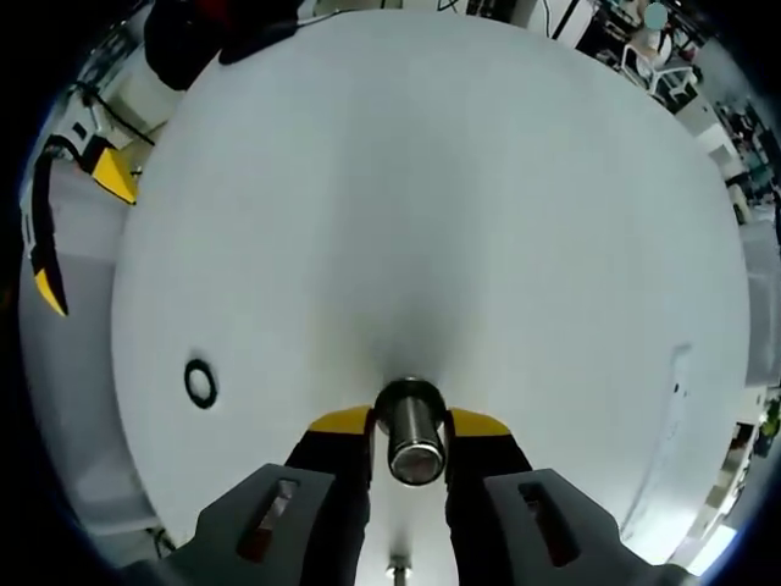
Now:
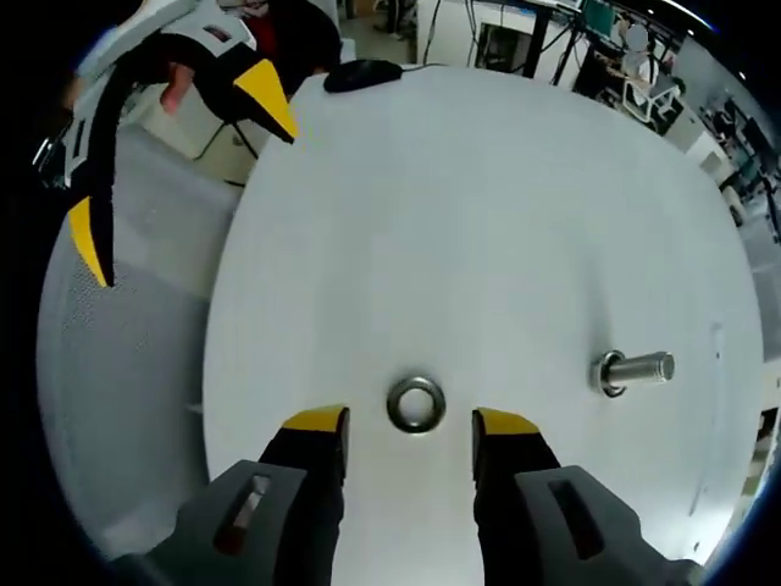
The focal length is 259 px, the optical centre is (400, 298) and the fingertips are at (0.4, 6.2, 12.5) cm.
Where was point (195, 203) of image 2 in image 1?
[99, 203]
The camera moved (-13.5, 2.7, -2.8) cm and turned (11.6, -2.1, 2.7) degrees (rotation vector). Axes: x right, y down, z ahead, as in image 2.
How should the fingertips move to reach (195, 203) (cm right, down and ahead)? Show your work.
Match in image 1: (99, 203)
Lens distortion: too large to triangulate
Depth ≈ 17.3 cm
Right of the camera ≈ -19.0 cm
Down from the camera ≈ -8.8 cm
Offset = (right, down, depth) - fingertips = (-19.0, -8.8, 17.3) - (0.4, 6.2, 12.5) = (-19.4, -15.0, 4.8) cm
Is that point where the fingertips would close? no
